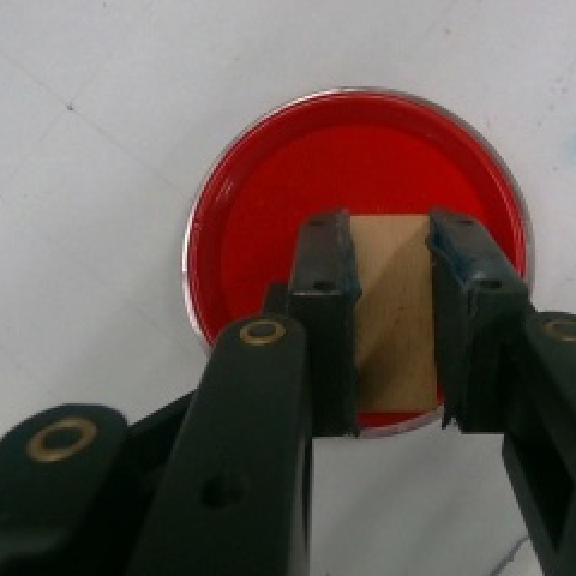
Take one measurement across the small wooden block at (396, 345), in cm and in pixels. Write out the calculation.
True size ≈ 4.3 cm
Opposite edges: (391, 217), (400, 430)
Size in the image = √((400 - 391)² + (430 - 217)²) = 213 px
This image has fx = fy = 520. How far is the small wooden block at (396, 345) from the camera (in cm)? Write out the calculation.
Depth = focal length × true size / size in the image = 520 × 4.3 / 213 = 10.5 cm
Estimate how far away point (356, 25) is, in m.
0.137
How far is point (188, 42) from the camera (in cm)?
13.9
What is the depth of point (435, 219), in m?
0.104
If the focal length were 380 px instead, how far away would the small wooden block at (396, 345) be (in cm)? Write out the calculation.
Depth = focal length × true size / size in the image = 380 × 4.3 / 213 = 7.7 cm
